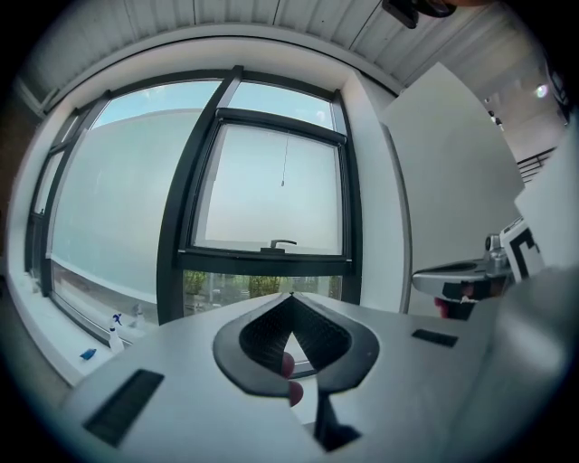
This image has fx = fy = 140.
What's the distance from my viewpoint to the surface at x=215, y=260?
(A) 534 mm
(B) 1127 mm
(C) 776 mm
(A) 534 mm
What's the distance from my viewpoint to the surface at x=251, y=225?
(A) 656 mm
(B) 334 mm
(A) 656 mm
What's the distance from my viewpoint to the surface at x=365, y=260?
(A) 205 mm
(B) 303 mm
(C) 661 mm
(D) 448 mm
(C) 661 mm
